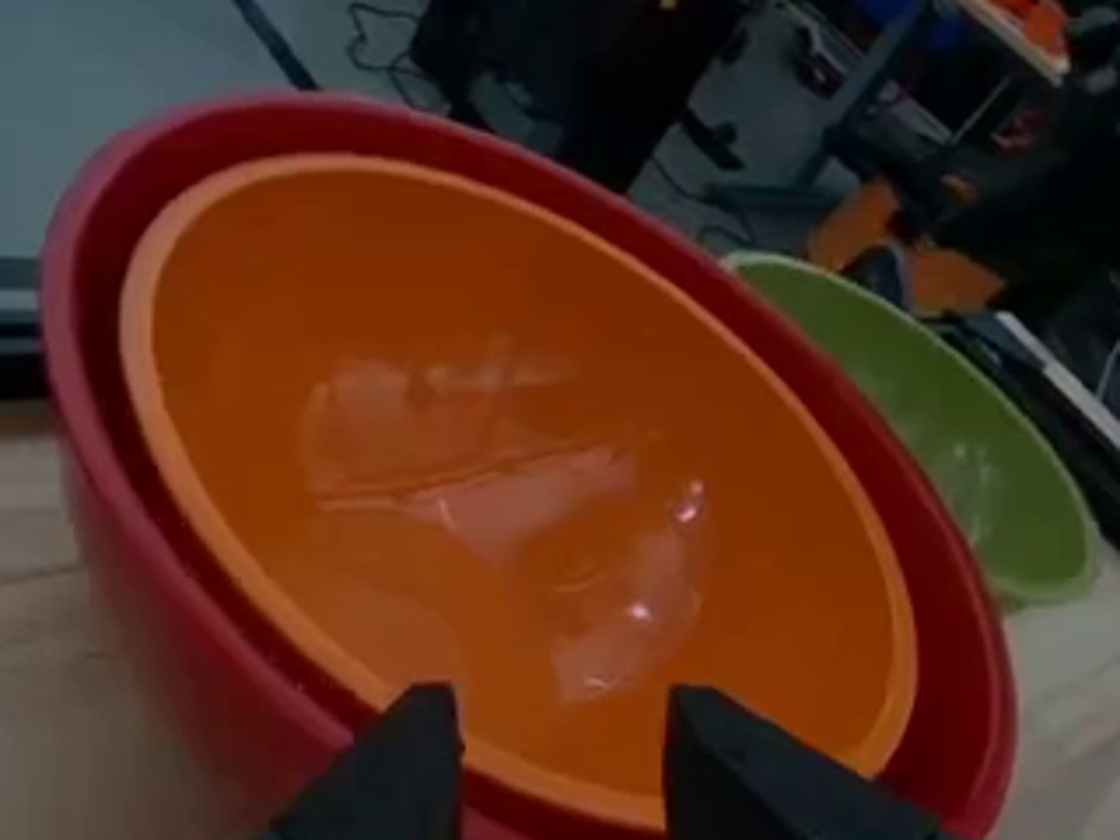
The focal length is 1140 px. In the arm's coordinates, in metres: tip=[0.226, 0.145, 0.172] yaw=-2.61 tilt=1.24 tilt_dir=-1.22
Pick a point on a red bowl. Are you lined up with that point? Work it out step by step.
Red bowl: pixel (236, 673)
Where the gripper would land if lowered straight down: below the image
Error right in the image ≈ -0.019 m
Error up in the image ≈ 0.050 m
Image right, in the arm's axes = (cos(yaw), sin(yaw)) = (cos(-2.61), sin(-2.61)) = (-0.862, -0.507)
Image up, in the arm's axes = (-sin(yaw), cos(yaw)) = (0.507, -0.862)
Move = error right · image right + error up · image up = -0.019 · (-0.862, -0.507) + 0.050 · (0.507, -0.862) = (0.042, -0.033) m
Target = tip + move = (0.226, 0.145) + (0.042, -0.033) = (0.268, 0.112) m
Distance to move = √(0.042² + (-0.033)²) = 0.053 m
Lined up (within 0.02 m)? 0.053 ≥ 0.02, so no
